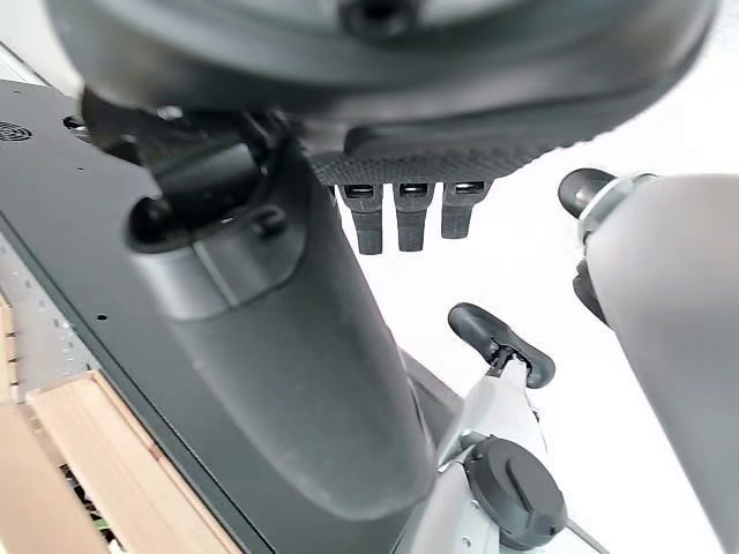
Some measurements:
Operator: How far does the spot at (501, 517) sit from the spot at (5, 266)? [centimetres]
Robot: My estimate is 76.7 cm.
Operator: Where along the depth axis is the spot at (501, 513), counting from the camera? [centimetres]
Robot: Its depth is about 27.6 cm.
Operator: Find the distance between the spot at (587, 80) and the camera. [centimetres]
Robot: Approximately 4.9 cm.
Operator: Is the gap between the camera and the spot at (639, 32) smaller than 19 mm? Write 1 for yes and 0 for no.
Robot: 0
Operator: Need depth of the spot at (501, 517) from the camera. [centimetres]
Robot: The camera is 27.5 cm from the spot at (501, 517).
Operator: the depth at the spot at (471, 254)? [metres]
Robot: Roughly 0.605 m.
